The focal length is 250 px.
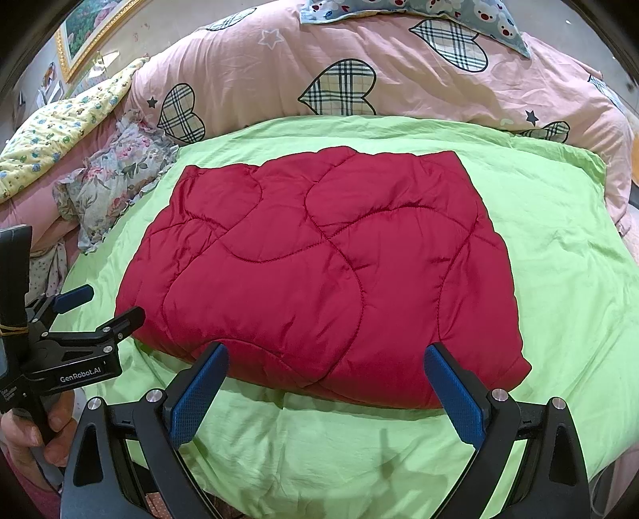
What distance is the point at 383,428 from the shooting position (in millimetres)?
180

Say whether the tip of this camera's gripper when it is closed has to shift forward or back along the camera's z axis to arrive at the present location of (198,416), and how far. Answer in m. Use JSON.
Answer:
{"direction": "back", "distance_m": 0.058}

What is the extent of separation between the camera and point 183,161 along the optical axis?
0.52 m

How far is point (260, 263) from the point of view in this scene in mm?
211

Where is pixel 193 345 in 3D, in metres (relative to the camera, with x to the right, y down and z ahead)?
(-0.123, 0.069, 0.202)

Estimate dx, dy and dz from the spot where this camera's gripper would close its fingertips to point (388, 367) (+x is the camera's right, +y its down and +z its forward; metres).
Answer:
(0.046, 0.030, 0.031)

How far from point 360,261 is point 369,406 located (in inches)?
5.09

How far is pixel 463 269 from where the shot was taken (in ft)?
0.60

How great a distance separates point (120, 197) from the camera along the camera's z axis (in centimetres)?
45.9

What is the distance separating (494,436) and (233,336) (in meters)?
0.19

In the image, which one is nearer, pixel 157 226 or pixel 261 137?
pixel 157 226

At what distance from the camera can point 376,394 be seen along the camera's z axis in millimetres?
167

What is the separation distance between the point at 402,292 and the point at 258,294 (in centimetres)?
11.4

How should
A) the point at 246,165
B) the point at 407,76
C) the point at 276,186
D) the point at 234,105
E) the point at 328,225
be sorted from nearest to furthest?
the point at 328,225 → the point at 276,186 → the point at 246,165 → the point at 407,76 → the point at 234,105

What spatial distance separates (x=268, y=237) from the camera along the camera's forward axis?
0.23m

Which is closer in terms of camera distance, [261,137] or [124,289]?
[124,289]

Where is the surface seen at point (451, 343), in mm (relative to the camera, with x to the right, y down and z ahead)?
(94, 52, 155)

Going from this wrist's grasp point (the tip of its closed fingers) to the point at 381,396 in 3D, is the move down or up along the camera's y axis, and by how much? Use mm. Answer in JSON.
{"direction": "down", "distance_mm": 58}

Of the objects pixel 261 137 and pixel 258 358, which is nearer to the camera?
pixel 258 358

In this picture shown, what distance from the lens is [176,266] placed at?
0.23m

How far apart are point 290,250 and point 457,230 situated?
15.6cm

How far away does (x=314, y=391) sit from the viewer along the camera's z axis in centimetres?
18.9

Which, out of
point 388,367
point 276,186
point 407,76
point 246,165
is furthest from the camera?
point 407,76

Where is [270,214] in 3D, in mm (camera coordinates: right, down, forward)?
(-55, -62, 248)

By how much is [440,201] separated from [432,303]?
114 millimetres

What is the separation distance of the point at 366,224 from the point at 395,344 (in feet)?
0.36

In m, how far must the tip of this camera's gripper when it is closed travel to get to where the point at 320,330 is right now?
0.05
